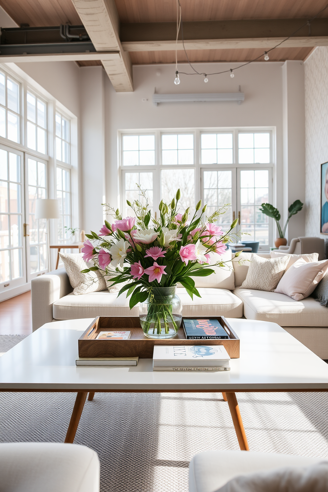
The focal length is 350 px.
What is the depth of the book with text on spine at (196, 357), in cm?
131.9
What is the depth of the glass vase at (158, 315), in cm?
151.5
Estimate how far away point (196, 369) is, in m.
1.313
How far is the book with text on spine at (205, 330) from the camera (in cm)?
156.3
